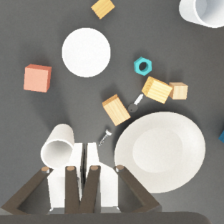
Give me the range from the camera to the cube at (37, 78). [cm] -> 42.3 centimetres
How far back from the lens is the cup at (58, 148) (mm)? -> 494 millimetres
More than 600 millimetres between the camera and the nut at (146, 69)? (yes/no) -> no
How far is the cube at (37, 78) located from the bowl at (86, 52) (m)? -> 0.111 metres
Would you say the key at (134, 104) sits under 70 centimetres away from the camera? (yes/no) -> yes
